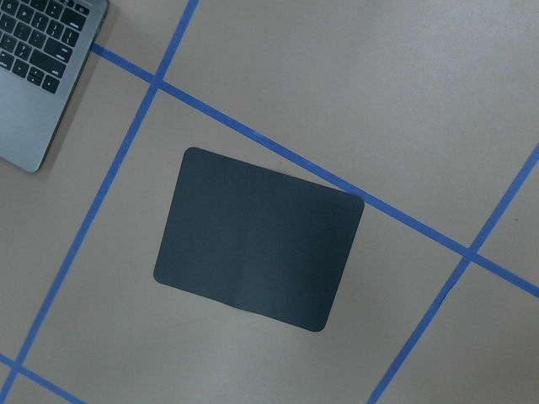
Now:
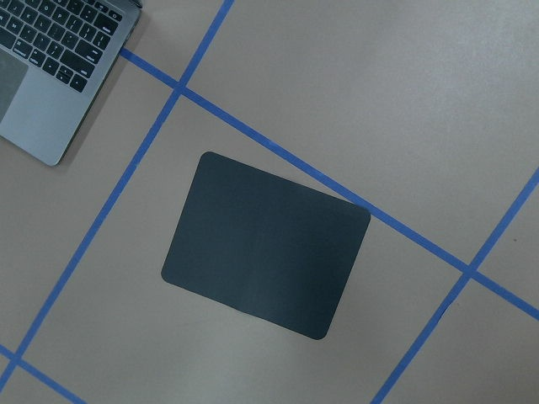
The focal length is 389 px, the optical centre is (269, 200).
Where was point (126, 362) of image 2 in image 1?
[126, 364]
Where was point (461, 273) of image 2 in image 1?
[461, 256]
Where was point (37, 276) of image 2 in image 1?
[29, 284]
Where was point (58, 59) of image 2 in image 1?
[27, 60]
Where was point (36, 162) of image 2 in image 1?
[16, 168]
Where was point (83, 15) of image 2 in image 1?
[49, 11]
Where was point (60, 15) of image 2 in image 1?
[24, 13]
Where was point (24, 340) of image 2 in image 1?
[23, 348]
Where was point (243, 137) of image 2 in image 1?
[226, 130]
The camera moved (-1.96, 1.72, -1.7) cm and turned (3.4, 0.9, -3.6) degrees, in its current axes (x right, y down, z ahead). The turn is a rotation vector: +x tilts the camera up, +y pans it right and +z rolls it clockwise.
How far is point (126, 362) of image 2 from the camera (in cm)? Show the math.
Match in image 1: (126, 364)
Lens distortion: small
With the camera's turn undone = (126, 364) rotated by (-3.4, -0.9, 3.6) degrees = (104, 383)
Shift in x = 104 − 126 = -22 px
Pixels from centre = 104 − 269 = -165 px
Depth = (focal length × move right − pixels from centre × move ahead) / shift = (389 × (-1.96) − (-165) × (-1.7)) / (-22) = (-762.44 − 280.5) / (-22) = -1042.94 / (-22) = 47.4 cm
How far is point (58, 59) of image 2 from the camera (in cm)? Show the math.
Match in image 1: (27, 60)
Lens distortion: small
With the camera's turn undone = (27, 60) rotated by (-3.4, -0.9, 3.6) degrees = (32, 70)
Shift in x = 32 − 58 = -26 px
Pixels from centre = 32 − 269 = -237 px
Depth = (focal length × move right − pixels from centre × move ahead) / shift = (389 × (-1.96) − (-237) × (-1.7)) / (-26) = (-762.44 − 402.9) / (-26) = -1165.34 / (-26) = 44.8 cm
